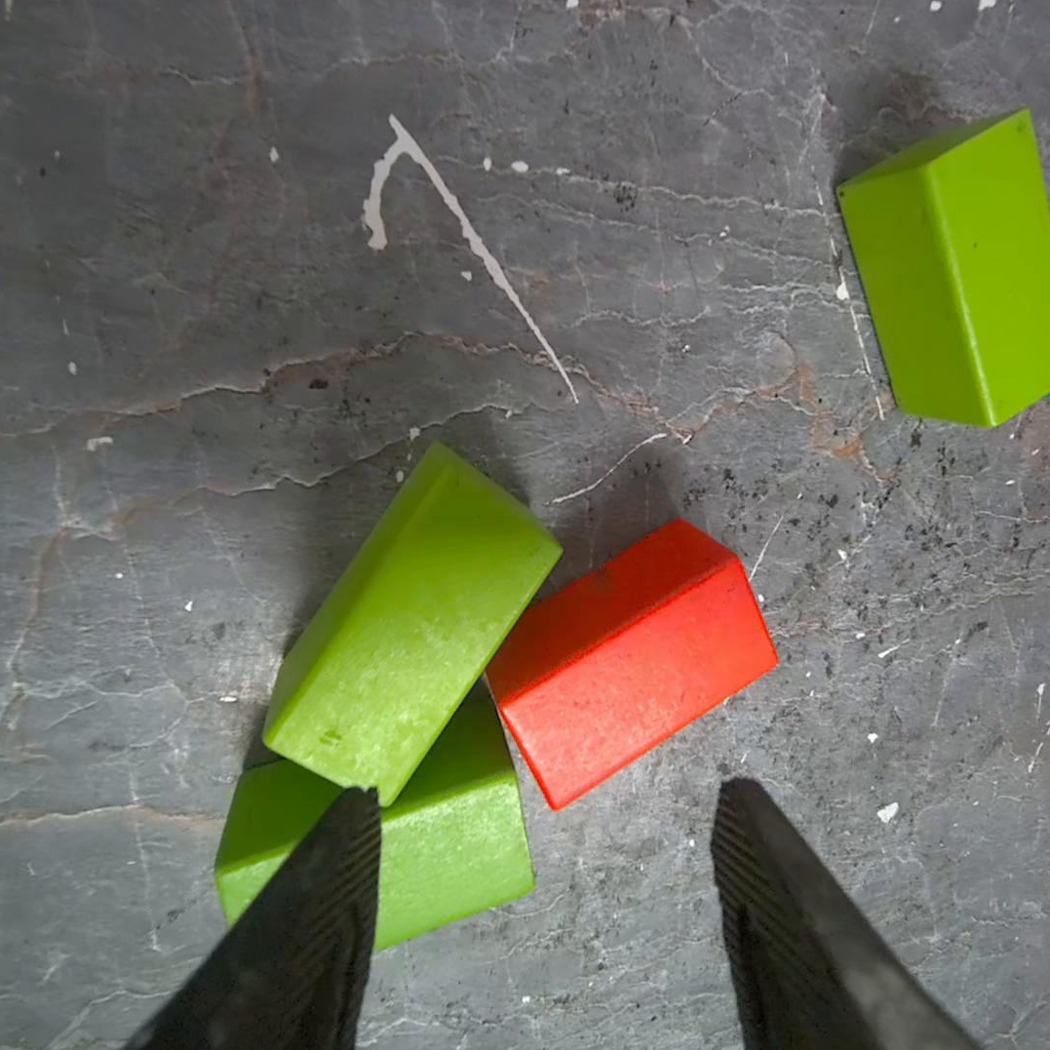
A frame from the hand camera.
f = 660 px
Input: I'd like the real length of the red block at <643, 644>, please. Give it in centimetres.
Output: 5.9
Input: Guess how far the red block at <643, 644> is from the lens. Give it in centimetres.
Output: 13.9
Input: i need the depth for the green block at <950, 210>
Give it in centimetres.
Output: 14.0
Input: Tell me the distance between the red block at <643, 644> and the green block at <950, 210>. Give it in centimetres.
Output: 10.9
